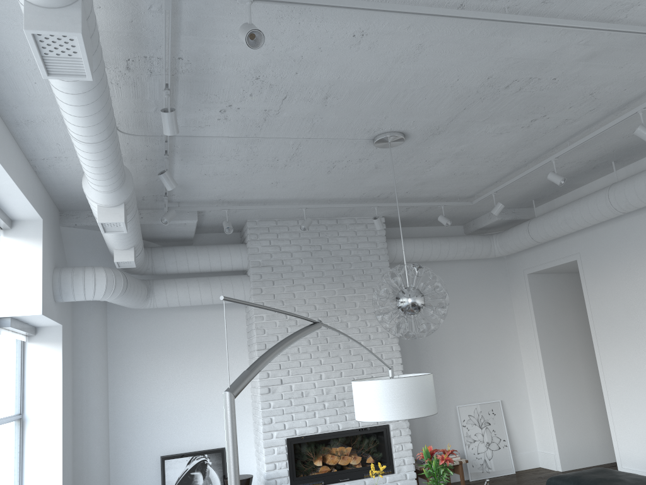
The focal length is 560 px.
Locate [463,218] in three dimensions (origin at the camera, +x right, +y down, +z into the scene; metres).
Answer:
(1.82, -0.32, 7.27)

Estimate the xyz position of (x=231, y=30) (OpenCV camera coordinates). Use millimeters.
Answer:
(-453, -1052, 2779)

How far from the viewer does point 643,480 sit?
14.0 ft

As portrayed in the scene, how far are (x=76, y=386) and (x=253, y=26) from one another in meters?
4.67

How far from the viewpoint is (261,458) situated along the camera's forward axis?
5.88 metres

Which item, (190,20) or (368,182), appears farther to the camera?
(368,182)

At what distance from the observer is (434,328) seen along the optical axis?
4065 millimetres

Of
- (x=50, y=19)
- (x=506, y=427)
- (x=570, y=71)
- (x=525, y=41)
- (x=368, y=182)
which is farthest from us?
(x=506, y=427)

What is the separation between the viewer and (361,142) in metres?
4.38

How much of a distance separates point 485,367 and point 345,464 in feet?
7.93

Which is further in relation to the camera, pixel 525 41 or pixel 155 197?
pixel 155 197

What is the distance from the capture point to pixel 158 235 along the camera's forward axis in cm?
602

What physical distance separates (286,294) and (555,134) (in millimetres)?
3171

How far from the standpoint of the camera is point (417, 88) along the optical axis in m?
3.59

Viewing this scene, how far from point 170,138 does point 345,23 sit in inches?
66.8

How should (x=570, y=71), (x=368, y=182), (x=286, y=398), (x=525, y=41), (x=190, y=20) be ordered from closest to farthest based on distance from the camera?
(x=190, y=20) → (x=525, y=41) → (x=570, y=71) → (x=368, y=182) → (x=286, y=398)

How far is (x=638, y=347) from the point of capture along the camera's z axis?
564 centimetres

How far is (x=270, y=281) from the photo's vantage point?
6181mm

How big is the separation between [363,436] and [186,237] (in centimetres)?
293

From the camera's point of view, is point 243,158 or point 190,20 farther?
point 243,158

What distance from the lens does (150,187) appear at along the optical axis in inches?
194

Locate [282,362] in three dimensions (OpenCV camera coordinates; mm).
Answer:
(-432, 1290, 6037)

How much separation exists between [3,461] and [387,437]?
77.5ft
